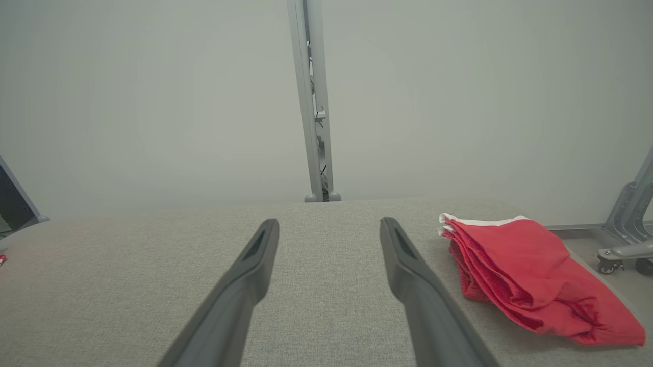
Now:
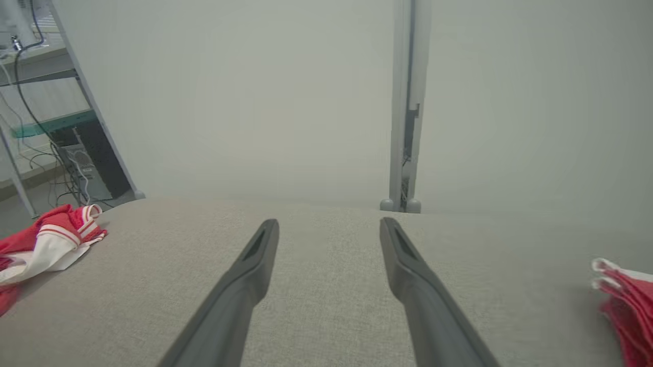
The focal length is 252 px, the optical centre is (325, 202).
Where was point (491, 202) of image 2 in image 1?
[396, 187]
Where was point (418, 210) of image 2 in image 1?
[339, 199]
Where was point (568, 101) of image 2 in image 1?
[440, 98]
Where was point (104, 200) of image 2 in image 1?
[2, 233]
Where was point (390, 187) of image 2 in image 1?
[311, 184]
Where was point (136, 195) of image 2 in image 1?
[40, 220]
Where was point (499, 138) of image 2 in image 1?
[393, 133]
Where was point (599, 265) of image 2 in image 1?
[443, 218]
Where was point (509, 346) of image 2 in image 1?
[380, 287]
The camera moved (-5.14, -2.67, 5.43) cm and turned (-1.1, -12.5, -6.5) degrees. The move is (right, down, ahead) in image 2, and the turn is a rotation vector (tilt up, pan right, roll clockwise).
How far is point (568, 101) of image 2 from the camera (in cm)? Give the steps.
Same point in image 1: (440, 98)
Lens distortion: too large to triangulate
Depth: about 51.6 cm
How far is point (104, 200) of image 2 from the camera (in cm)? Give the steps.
Same point in image 1: (2, 233)
Lens distortion: too large to triangulate
Depth: about 154.8 cm
